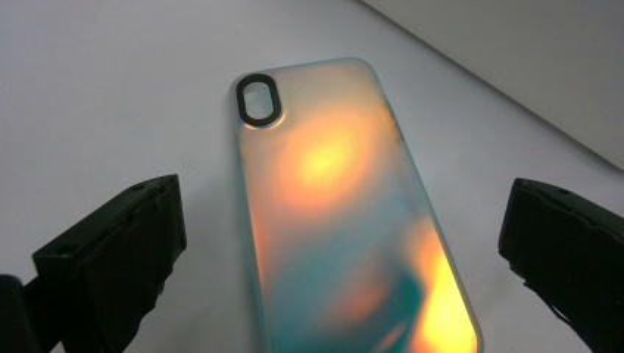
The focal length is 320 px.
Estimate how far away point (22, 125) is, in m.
0.15
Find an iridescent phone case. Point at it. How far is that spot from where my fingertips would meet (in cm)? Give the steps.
Where the fingertips would meet: at (339, 198), depth ≈ 11.4 cm
Iridescent phone case: at (361, 293), depth ≈ 12.1 cm
Ahead = object depth - fingertip depth = 12.1 - 11.4 = 0.7 cm
Right of the fingertips ≈ 0.9 cm
Down from the fingertips ≈ 3.7 cm
Straight-line distance = √(ahead² + right² + down²) = √(0.7² + 0.9² + 3.7²) = 3.9 cm
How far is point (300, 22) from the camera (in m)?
0.19
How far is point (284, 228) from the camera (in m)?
0.13
